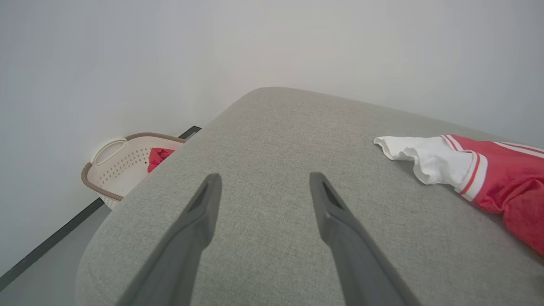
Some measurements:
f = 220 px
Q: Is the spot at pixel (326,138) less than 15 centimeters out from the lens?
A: No.
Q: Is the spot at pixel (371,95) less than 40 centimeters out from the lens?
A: No.
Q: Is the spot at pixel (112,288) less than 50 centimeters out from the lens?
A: Yes.
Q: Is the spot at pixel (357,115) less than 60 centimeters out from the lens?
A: Yes.
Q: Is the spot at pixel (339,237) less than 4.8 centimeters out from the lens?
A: No.
